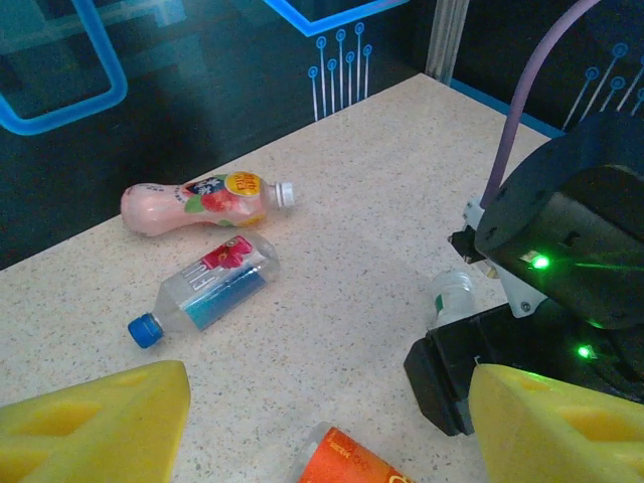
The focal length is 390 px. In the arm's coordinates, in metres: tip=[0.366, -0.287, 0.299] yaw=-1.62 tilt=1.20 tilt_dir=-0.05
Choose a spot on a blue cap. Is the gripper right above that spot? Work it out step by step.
Blue cap: at (146, 330)
Spot straight below the gripper: below the picture
Offset right in the picture ≈ -0.178 m
Offset up in the picture ≈ 0.148 m
Picture right, in the arm's axes = (cos(yaw), sin(yaw)) = (cos(-1.62), sin(-1.62)) = (-0.049, -0.999)
Picture up, in the arm's axes = (-sin(yaw), cos(yaw)) = (0.999, -0.049)
Move = offset right · picture right + offset up · picture up = -0.178 · (-0.049, -0.999) + 0.148 · (0.999, -0.049) = (0.157, 0.171) m
Target = tip + move = (0.366, -0.287) + (0.157, 0.171) = (0.523, -0.116) m
Distance to move = √(0.157² + 0.171²) = 0.232 m
Lined up (within 0.02 m)? 0.232 ≥ 0.02, so no
